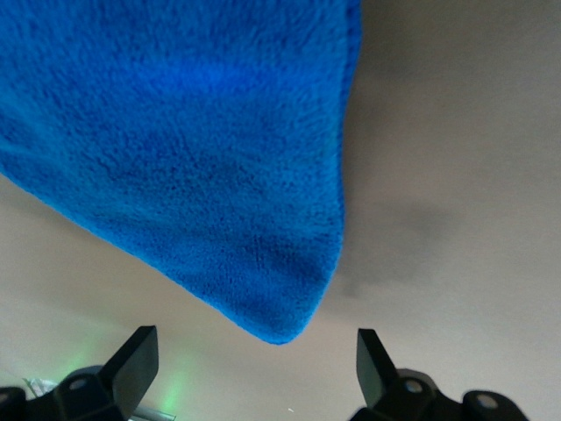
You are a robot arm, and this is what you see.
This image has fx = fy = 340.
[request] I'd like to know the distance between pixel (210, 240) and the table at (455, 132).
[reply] 102 millimetres
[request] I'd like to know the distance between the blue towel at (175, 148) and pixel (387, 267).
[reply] 109 millimetres
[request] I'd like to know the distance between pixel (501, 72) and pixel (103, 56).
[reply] 108 millimetres
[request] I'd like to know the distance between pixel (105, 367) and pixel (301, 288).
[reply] 82 millimetres
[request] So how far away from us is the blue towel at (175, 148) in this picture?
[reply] 110 millimetres
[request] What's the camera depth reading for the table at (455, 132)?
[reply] 108 millimetres
